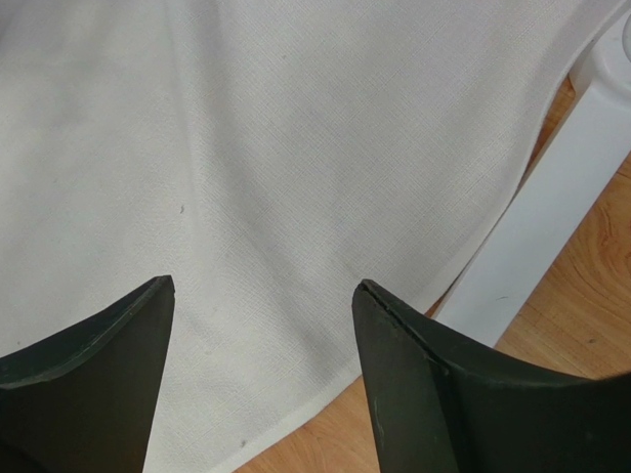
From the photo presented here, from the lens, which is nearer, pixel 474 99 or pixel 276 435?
pixel 474 99

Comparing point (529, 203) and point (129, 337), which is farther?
point (529, 203)

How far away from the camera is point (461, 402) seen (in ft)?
0.227

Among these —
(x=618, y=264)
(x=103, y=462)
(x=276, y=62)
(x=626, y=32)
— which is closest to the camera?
(x=103, y=462)

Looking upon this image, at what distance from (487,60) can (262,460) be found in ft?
0.848

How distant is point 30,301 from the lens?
30.4cm

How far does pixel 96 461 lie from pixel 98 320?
0.100 ft

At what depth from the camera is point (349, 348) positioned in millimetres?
255

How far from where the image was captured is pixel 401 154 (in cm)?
24.8

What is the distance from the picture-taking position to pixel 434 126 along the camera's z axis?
245mm

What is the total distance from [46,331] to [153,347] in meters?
0.241

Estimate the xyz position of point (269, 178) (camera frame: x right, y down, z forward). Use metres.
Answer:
(-0.028, -0.035, 0.263)

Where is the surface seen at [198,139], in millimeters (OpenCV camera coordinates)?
(-75, -61, 273)

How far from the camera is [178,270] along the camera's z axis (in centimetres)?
27.6

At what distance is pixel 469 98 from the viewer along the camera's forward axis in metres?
0.240

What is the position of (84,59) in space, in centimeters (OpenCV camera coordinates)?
(-16.3, -12.5, 29.3)

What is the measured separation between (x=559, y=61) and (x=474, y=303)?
0.415ft

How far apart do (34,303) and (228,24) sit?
24.1cm

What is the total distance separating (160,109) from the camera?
0.279 meters

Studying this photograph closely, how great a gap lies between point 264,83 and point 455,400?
23.2cm

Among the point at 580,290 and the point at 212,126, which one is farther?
the point at 212,126

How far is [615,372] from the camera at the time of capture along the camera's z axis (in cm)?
22.9

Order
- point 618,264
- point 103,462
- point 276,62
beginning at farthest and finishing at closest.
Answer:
point 276,62 > point 618,264 > point 103,462
